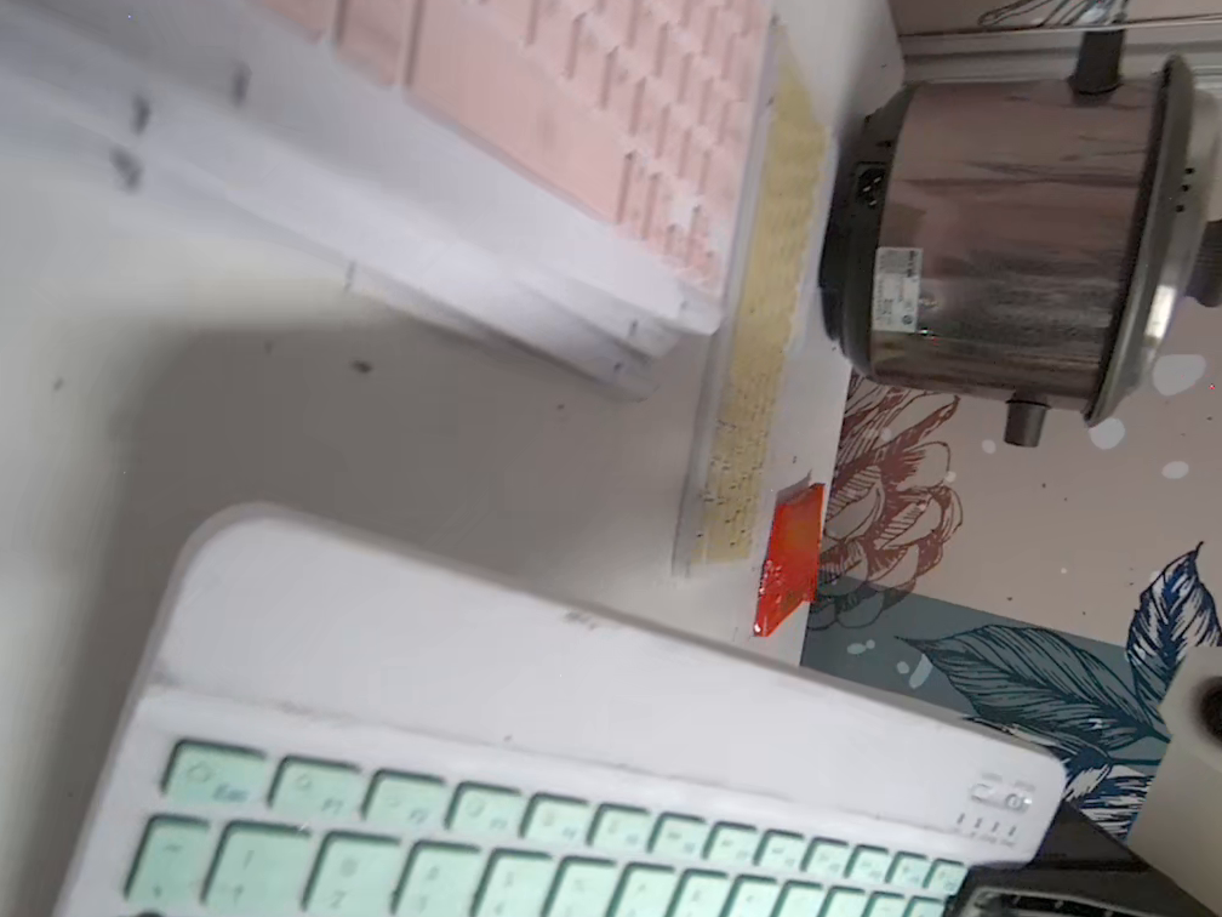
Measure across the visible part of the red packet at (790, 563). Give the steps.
True size ≈ 9.1 cm
Endpoints: (781, 624), (804, 485)
Apparent size = √((804 - 781)² + (624 - 485)²) = 141 px
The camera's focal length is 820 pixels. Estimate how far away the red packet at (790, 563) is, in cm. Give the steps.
Depth = focal length · true size / apparent size = 820 · 9.1 / 141 = 52.9 cm
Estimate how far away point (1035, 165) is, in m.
0.463
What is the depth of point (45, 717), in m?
0.132
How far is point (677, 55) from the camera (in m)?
0.216
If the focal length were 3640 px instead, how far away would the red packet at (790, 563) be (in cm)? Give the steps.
Depth = focal length · true size / apparent size = 3640 · 9.1 / 141 = 234.9 cm
